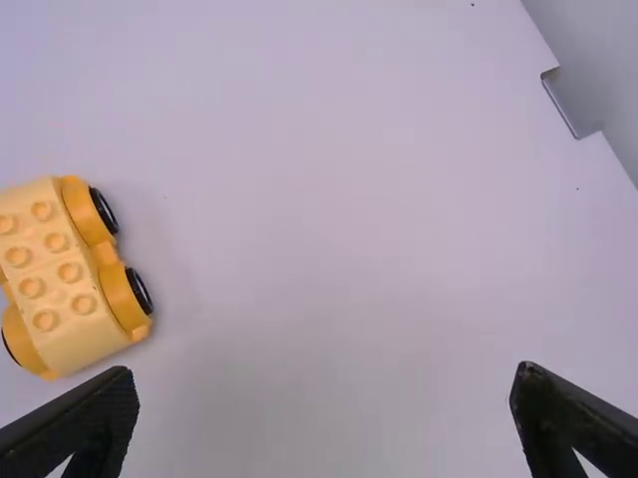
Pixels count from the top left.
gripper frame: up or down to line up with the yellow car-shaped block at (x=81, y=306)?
down
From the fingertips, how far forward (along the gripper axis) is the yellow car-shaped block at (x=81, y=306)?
7.4cm
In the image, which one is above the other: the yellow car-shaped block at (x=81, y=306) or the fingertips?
the yellow car-shaped block at (x=81, y=306)
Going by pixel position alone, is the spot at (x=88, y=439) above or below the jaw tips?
below
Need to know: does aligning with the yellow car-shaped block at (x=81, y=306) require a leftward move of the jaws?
yes
